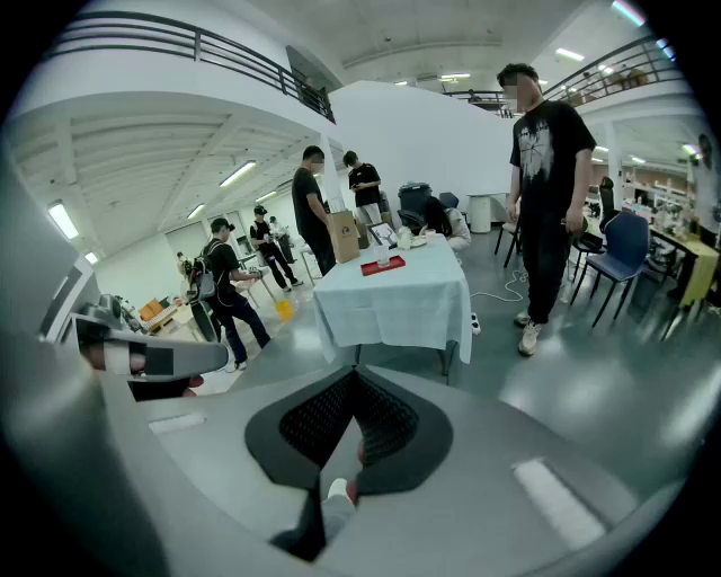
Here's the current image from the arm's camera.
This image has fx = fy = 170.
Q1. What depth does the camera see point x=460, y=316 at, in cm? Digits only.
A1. 56.8

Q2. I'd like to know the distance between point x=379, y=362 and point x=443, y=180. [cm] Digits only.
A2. 332.1

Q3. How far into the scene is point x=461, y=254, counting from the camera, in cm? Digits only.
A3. 217.7

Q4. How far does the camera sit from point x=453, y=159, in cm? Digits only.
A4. 249.9

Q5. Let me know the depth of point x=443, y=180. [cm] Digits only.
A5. 272.7

